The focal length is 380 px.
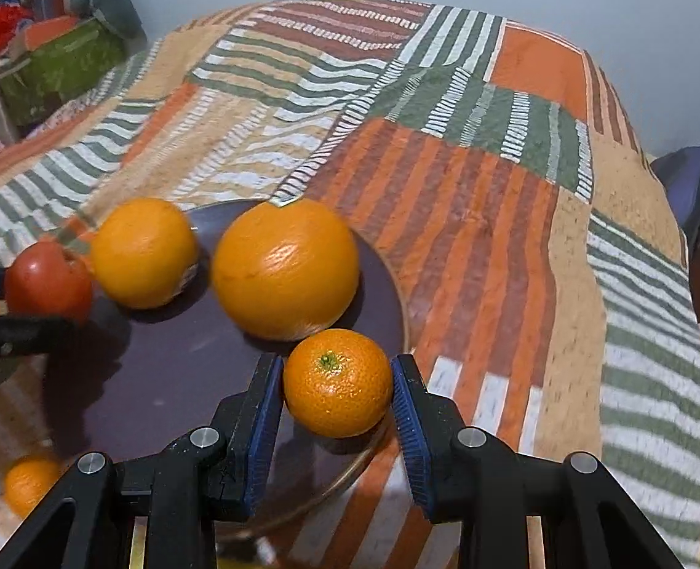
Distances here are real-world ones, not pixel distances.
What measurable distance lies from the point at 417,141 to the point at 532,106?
0.450ft

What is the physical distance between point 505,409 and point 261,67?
1.227 feet

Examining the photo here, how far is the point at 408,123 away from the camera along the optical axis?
0.286 metres

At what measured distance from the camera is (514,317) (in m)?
0.183

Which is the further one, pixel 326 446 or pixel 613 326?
pixel 613 326

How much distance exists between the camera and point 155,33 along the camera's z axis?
3.713 feet

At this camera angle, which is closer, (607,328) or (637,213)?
(607,328)

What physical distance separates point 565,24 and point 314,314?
3.926 feet

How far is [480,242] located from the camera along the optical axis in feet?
0.745

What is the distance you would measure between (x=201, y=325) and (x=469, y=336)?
0.137m

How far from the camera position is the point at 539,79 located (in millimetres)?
332

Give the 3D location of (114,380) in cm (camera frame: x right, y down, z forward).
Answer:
(-12.2, 5.1, 16.7)

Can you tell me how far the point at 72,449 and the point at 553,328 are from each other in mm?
250

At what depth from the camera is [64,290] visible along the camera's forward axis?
0.139 metres

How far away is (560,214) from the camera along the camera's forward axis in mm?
252

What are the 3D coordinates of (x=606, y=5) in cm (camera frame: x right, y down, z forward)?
(76.2, -79.6, 68.4)

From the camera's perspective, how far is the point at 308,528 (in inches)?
4.96

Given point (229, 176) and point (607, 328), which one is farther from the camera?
point (229, 176)

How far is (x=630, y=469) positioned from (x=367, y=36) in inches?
18.44

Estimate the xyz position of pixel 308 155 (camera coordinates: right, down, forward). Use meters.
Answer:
(-0.031, -0.096, 0.274)

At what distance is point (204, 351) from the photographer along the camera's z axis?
0.180m

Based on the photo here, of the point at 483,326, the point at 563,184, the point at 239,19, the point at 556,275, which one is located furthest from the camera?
the point at 239,19

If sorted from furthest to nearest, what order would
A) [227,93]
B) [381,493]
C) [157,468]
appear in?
[227,93]
[381,493]
[157,468]
